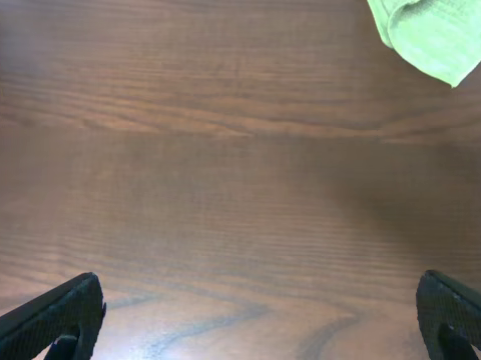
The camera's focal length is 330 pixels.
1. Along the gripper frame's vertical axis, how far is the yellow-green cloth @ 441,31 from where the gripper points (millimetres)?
72 mm up
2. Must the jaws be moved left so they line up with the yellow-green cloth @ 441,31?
no
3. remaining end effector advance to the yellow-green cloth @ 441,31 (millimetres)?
320 mm
